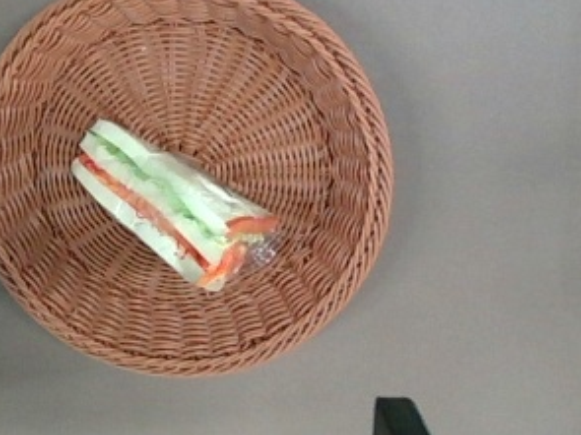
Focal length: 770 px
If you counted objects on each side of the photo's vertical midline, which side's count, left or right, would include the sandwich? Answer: Left
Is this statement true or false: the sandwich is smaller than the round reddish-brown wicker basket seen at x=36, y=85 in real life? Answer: True
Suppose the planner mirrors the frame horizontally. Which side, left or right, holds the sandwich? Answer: Right
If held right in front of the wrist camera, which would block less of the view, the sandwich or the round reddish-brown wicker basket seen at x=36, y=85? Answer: The sandwich
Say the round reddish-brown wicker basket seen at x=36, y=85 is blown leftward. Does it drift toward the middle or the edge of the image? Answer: The edge
